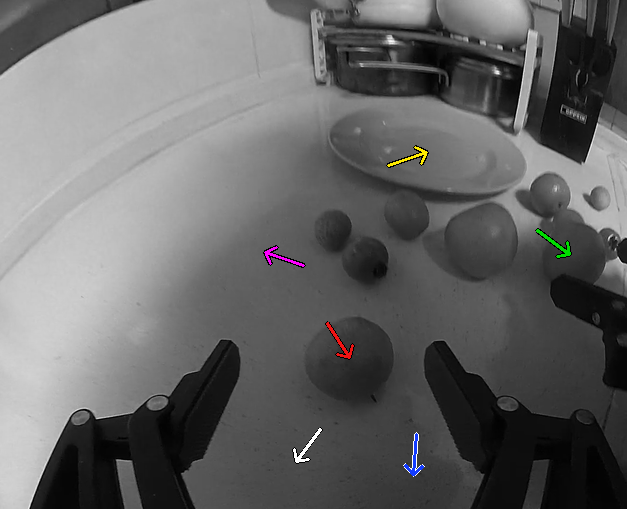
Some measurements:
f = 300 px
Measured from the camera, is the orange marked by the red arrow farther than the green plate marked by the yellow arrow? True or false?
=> False.
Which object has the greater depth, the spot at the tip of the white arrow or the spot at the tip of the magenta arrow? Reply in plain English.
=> The spot at the tip of the magenta arrow, by depth.
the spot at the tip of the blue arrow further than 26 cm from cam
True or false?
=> False.
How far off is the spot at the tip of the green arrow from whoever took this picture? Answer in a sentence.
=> It's 13.7 cm away.
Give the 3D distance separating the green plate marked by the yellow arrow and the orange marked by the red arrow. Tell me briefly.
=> roughly 25.6 cm
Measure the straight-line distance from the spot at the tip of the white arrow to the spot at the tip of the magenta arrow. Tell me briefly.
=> 14.2 cm
